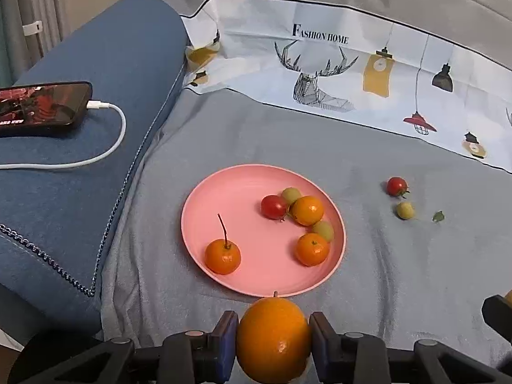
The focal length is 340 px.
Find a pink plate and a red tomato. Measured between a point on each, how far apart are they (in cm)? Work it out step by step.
Pink plate: pixel (217, 196), depth ≈ 43.1 cm
Red tomato: pixel (396, 185), depth ≈ 49.6 cm
Gap across the image ≈ 26.4 cm
Depth gap = 49.6 − 43.1 = 6.5 cm
Total distance = √(gap across the image² + depth gap²) = √(26.4² + 6.5²) = 27.2 cm
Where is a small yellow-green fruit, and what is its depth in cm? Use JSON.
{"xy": [405, 210], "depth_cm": 47.0}
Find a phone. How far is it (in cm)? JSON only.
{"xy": [21, 106], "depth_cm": 24.9}
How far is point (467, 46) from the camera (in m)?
0.612
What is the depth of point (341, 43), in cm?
62.0
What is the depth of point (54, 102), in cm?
26.1
